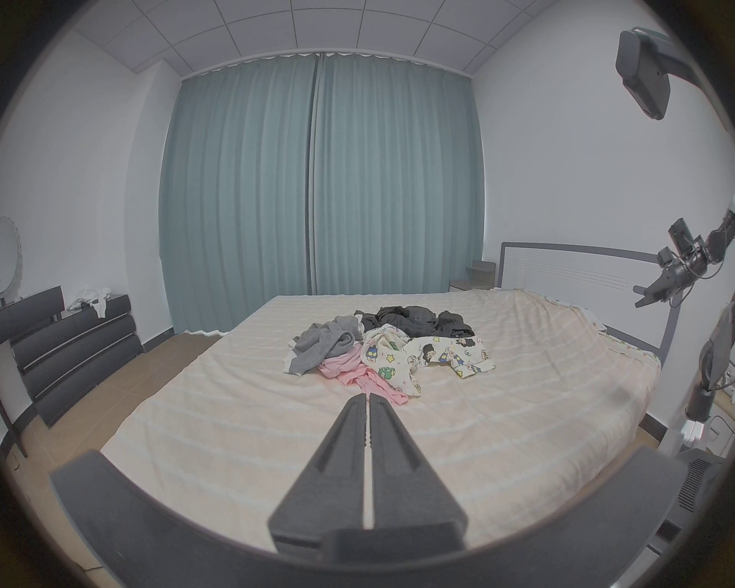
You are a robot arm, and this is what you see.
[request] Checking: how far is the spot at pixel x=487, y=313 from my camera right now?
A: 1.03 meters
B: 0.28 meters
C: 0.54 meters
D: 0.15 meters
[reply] A
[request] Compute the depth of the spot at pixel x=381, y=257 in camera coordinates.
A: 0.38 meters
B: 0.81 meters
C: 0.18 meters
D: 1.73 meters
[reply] D
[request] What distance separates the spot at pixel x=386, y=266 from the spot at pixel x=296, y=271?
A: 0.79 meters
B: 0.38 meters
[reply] A
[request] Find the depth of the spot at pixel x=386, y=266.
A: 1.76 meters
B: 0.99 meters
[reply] A
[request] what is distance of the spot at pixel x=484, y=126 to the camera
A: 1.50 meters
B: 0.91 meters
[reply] A
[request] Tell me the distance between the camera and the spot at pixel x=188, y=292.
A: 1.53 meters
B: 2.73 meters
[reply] A
